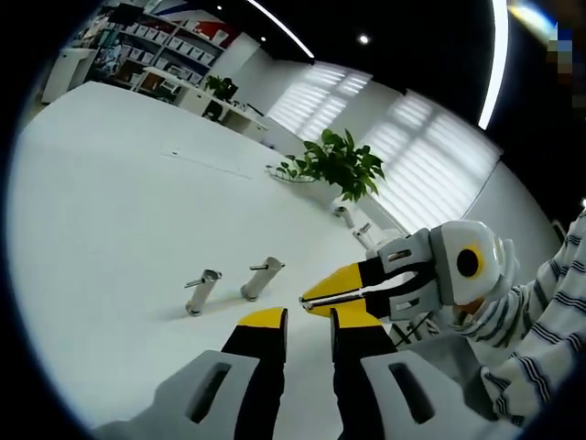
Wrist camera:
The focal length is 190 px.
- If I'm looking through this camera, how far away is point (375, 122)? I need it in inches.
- 96 in
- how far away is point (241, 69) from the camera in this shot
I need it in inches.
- 143 in
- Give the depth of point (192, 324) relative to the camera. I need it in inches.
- 6 in
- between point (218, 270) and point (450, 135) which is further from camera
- Point (450, 135)
